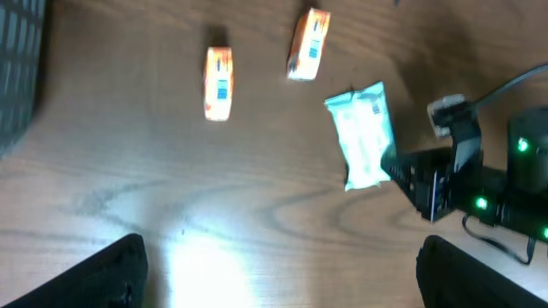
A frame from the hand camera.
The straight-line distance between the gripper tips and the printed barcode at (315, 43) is thirty-two centimetres.
